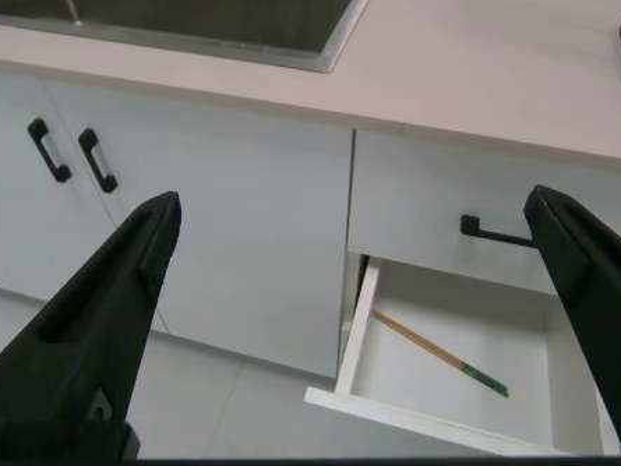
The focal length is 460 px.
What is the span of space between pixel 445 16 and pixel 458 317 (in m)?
0.475

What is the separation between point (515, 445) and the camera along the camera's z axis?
48.0 cm

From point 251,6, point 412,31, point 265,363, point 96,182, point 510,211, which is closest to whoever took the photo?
point 510,211

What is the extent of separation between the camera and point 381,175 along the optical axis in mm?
528

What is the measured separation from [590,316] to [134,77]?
1.708 feet

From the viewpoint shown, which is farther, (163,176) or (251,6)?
(251,6)

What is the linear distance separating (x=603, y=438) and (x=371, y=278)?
0.341 meters

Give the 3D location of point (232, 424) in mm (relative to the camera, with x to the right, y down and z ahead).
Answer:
(-171, 420, 1000)

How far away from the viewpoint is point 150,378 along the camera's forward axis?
3.495 feet

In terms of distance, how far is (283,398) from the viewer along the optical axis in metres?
1.028

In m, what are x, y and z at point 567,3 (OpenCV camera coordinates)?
(0.381, -0.341, 0.662)

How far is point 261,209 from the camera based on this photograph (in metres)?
0.627

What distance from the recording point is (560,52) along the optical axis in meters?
0.556

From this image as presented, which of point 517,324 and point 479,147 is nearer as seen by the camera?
point 479,147

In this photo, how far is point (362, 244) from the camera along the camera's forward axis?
62.7 cm

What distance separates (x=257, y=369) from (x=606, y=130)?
33.94 inches

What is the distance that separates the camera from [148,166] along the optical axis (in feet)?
2.059
